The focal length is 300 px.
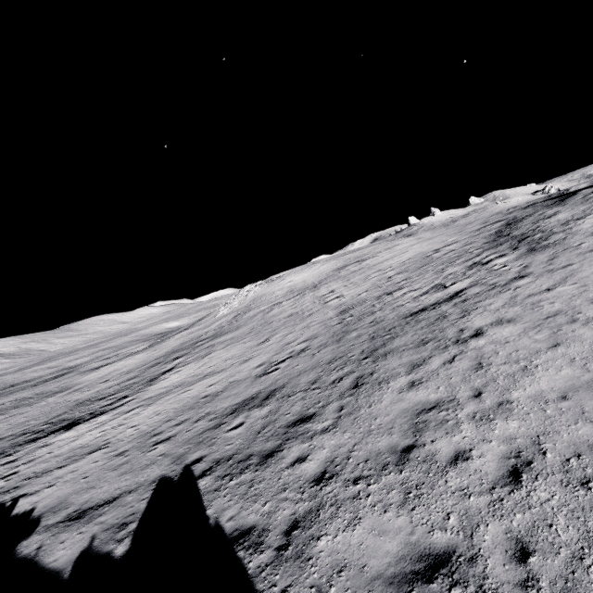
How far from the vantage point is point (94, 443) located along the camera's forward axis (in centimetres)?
1533

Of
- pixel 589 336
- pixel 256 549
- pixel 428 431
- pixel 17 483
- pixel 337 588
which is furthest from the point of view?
pixel 17 483

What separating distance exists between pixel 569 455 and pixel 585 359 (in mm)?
3408

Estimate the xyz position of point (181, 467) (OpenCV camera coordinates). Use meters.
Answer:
(-3.96, 5.87, 10.19)

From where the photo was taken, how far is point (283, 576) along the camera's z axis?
17.8 ft

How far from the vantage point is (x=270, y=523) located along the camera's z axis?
263 inches

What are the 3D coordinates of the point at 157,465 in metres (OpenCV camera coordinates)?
(-5.12, 6.21, 10.88)

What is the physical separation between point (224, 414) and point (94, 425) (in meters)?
10.8

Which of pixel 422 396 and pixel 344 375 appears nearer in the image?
pixel 422 396

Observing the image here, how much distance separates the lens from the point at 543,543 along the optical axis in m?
4.51

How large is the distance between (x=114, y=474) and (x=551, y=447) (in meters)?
13.7

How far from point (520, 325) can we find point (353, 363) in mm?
6193

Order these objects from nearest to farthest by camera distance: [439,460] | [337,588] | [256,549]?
[337,588], [256,549], [439,460]

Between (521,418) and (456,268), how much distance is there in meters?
14.6

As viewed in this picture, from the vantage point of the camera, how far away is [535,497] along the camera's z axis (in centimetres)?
516

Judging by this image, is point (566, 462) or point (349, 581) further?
point (566, 462)

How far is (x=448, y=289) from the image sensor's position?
1655cm

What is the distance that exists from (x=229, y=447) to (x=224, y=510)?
9.44ft

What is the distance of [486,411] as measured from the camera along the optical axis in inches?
292

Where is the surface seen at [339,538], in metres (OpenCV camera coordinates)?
(0.84, 4.70, 5.75)

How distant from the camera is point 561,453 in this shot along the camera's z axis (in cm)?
569

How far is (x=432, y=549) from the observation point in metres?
4.98

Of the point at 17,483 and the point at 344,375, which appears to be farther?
the point at 17,483
